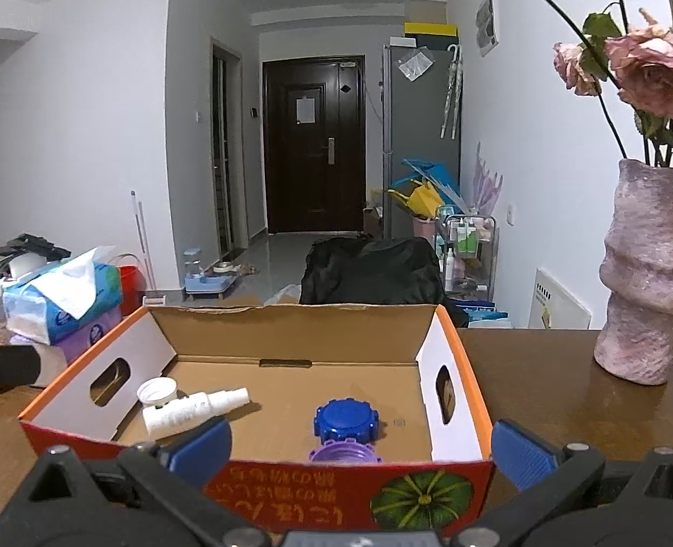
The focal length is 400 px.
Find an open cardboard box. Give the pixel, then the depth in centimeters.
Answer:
[92,412], 28.5 centimeters

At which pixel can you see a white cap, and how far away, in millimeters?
(158, 390), 348 millimeters

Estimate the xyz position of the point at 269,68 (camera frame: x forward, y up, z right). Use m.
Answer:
(4.224, 2.416, -0.803)

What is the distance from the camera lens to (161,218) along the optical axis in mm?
2565

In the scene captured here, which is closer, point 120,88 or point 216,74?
point 120,88

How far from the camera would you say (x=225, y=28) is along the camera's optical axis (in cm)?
322.0

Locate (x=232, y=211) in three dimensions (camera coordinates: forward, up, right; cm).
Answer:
(387.4, 62.6, -102.7)

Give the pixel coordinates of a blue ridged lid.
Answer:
(345,419)

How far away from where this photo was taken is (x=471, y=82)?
7.368ft

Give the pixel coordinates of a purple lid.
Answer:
(343,454)

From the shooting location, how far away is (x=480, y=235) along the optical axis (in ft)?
5.78

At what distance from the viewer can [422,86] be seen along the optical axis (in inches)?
102.49

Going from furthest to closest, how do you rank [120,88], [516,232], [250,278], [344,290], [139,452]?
[250,278]
[120,88]
[516,232]
[344,290]
[139,452]

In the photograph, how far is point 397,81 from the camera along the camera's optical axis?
2.61 metres

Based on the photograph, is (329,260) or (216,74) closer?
(329,260)

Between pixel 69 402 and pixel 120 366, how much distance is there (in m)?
0.09

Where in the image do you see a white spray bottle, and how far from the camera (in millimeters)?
(194, 409), 309 millimeters

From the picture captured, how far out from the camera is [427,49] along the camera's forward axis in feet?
8.23

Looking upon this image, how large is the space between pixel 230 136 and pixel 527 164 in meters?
3.15

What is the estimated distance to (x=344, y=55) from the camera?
13.475ft

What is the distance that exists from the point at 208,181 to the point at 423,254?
2.38 meters
